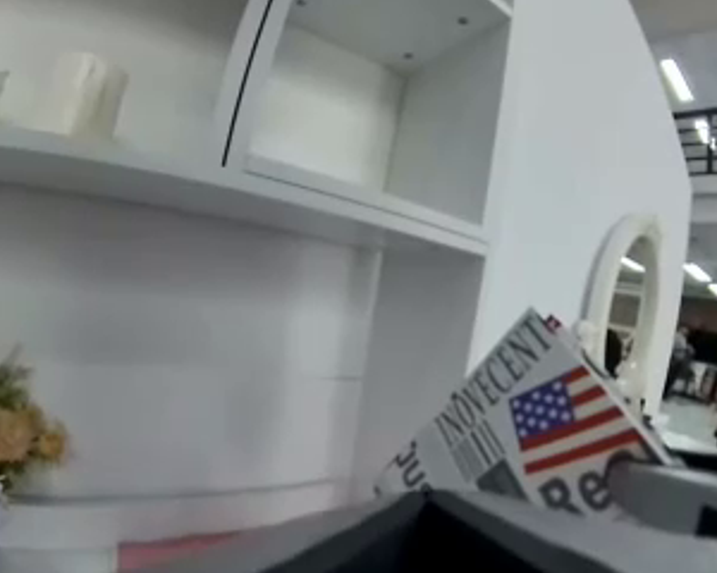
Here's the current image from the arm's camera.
the surface at (335, 416) vs the book seen at (538, 416) farther	the surface at (335, 416)
direct distance the book seen at (538, 416)–the surface at (321, 423)	462 millimeters
camera-to-surface at (261, 122) distance	496 millimeters
the surface at (170, 41) z-depth	428 millimeters
